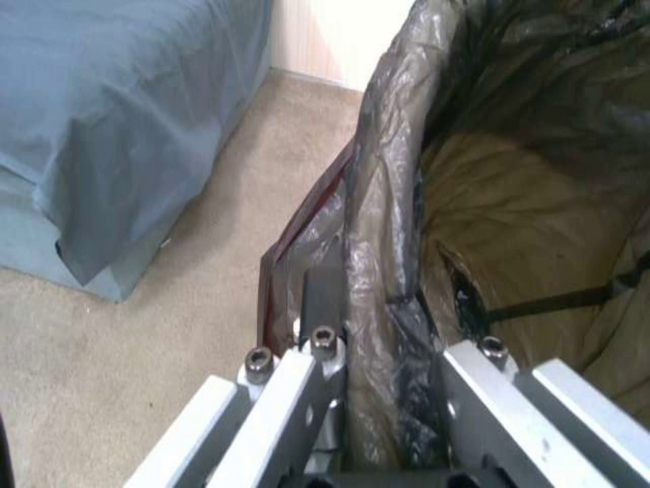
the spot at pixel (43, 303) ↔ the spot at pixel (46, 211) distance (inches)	10.2
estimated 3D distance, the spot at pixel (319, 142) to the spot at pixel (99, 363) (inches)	24.1
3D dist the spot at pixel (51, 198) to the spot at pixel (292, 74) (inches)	33.6
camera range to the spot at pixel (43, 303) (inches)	20.6
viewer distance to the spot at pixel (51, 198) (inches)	13.3
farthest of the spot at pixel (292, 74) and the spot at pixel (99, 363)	spot at pixel (292, 74)
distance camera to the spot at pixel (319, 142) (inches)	34.8
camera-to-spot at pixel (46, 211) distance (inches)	13.3
